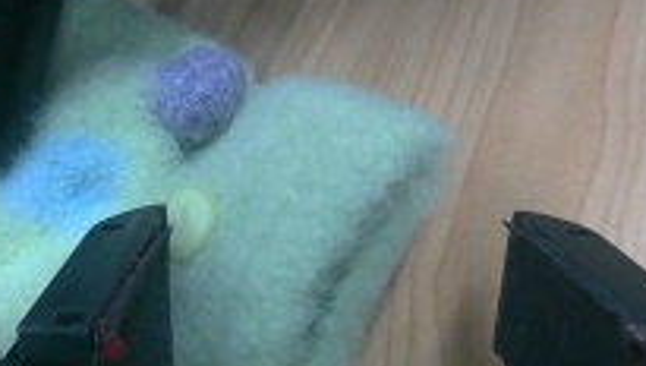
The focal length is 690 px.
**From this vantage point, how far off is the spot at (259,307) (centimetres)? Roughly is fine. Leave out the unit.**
10

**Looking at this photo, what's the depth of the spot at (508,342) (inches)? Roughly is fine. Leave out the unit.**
4

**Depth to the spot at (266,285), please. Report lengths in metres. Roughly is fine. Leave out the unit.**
0.10

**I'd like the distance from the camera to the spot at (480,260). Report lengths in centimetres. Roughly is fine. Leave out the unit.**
12

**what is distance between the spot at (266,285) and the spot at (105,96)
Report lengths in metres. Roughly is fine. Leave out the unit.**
0.05

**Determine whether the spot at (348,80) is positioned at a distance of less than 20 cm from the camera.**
Yes.

